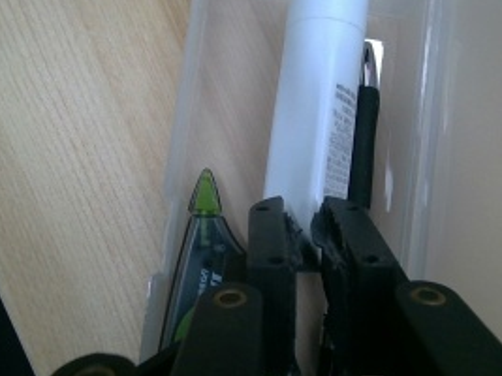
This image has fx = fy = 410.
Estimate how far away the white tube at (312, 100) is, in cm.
10.0
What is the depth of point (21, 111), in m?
0.129
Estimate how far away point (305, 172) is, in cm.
9.9
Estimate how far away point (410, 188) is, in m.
0.139
